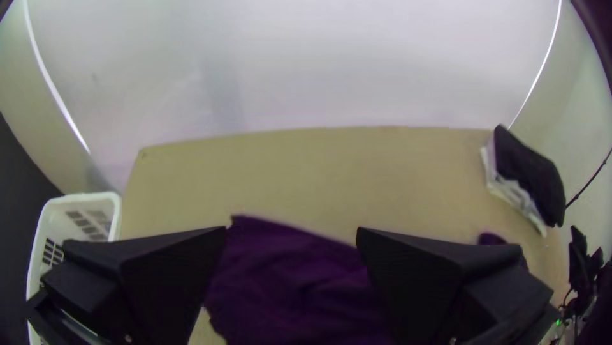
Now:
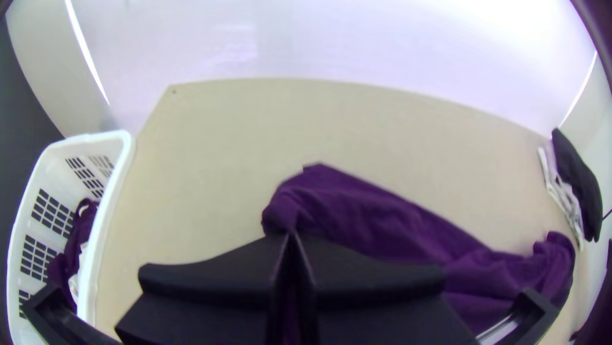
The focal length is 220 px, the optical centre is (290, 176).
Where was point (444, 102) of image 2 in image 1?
[365, 130]
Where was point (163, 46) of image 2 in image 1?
[130, 110]
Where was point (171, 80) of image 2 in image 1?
[141, 136]
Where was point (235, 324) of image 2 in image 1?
on the gripper
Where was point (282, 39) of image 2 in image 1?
[223, 96]
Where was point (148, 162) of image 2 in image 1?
[134, 217]
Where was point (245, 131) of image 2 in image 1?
[196, 189]
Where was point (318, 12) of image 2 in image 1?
[248, 70]
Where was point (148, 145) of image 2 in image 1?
[132, 204]
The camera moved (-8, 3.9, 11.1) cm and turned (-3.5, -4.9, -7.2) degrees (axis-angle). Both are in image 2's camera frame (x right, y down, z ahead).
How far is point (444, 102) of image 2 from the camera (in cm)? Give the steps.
Match in image 1: (365, 130)
Lens distortion: too large to triangulate
Depth by eye ~ 33.5 cm
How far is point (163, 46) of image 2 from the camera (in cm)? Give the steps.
Match in image 1: (130, 110)
Lens distortion: too large to triangulate
Depth by eye ~ 38.7 cm
